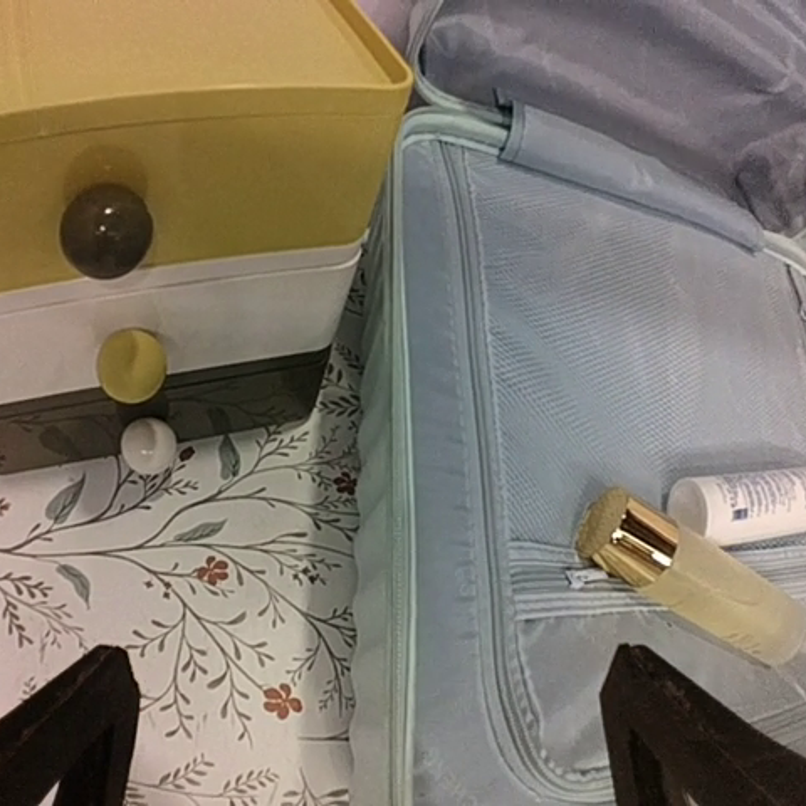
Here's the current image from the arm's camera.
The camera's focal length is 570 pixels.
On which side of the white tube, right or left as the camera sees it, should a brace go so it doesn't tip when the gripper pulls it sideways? left
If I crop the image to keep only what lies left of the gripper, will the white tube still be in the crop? no
